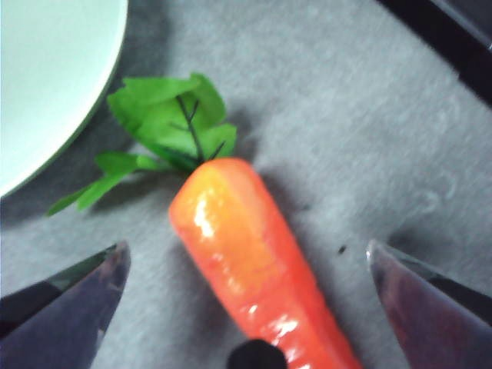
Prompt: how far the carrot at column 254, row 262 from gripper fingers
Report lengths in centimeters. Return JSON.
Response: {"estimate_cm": 1.1}

